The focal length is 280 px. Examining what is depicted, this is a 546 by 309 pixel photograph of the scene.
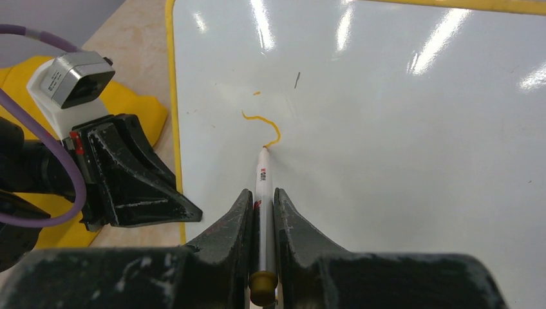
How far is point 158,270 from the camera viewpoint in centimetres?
3.3

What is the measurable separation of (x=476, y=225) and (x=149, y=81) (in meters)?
0.499

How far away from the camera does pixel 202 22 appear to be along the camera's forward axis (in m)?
0.193

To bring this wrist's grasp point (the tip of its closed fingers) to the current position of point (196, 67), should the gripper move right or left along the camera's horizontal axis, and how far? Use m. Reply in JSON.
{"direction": "left", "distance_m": 0.054}

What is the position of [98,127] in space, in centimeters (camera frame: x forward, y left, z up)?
(24.1, 15.3, 2.5)

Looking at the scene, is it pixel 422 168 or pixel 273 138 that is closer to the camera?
pixel 422 168

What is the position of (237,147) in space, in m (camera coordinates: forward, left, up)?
(0.226, 0.029, 0.007)

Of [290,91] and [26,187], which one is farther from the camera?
[26,187]

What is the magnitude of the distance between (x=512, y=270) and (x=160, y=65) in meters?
0.543

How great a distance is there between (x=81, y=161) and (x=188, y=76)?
12.4cm

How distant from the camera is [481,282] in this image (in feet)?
0.105

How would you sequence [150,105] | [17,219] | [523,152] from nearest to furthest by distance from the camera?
[523,152]
[17,219]
[150,105]

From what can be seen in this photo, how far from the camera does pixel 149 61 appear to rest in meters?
0.510

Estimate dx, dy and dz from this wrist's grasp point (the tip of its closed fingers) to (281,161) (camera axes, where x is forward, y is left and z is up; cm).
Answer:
(6.8, -1.0, 1.6)

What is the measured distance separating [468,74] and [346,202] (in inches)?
4.47

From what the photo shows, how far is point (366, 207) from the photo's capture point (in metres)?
0.209

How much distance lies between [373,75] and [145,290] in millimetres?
172

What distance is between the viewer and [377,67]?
169 mm

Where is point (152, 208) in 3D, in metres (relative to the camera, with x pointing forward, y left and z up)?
(0.265, 0.116, -0.050)

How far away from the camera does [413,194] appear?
0.633 ft

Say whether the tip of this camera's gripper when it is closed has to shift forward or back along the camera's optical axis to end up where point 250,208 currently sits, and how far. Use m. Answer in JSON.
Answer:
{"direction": "back", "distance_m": 0.033}

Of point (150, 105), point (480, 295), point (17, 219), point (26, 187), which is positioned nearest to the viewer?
point (480, 295)

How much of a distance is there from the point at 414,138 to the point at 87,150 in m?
0.256

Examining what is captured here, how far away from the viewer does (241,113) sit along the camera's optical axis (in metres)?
0.212

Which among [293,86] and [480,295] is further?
[293,86]

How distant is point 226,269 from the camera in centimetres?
5.0

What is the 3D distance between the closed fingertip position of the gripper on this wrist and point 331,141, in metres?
0.073
